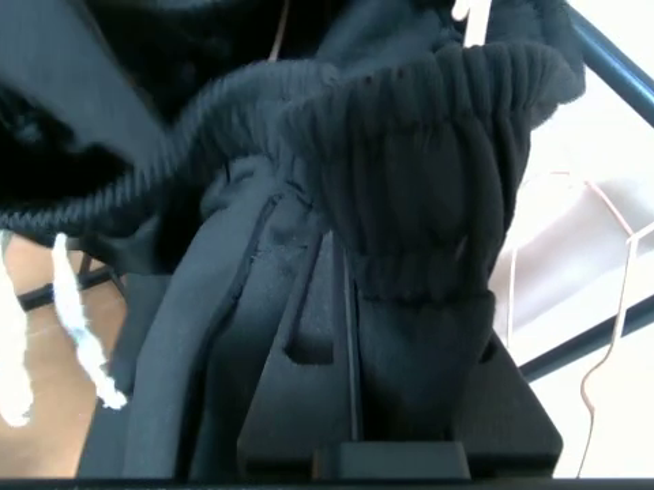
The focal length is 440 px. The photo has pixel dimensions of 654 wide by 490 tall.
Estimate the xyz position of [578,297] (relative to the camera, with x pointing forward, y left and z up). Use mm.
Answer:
(634, -369, -77)

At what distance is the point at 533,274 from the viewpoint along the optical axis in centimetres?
68.6

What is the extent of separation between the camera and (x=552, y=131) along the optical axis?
597mm

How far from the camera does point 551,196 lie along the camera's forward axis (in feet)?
2.08

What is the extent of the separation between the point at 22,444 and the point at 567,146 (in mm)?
1257

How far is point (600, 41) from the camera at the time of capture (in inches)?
13.82

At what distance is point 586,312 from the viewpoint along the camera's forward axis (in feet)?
2.08

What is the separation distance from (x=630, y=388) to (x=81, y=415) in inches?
46.10

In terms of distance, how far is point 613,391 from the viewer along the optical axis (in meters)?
0.66

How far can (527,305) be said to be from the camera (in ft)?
2.29

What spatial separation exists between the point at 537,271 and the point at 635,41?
0.34m

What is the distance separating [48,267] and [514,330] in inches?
47.90

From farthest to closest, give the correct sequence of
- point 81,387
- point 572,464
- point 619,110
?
point 81,387 > point 572,464 > point 619,110

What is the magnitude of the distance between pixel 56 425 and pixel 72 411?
0.144 feet

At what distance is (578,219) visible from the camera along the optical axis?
0.61m

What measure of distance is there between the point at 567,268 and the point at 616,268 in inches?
2.63

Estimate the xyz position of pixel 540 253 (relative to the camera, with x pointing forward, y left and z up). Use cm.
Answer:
(66.8, -32.8, -1.4)

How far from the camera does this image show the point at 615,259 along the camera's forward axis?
58.6 cm

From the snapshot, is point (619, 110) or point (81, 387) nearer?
point (619, 110)

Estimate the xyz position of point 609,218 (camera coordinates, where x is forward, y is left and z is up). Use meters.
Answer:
(0.576, -0.379, 0.036)

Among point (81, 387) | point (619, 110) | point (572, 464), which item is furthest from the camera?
point (81, 387)
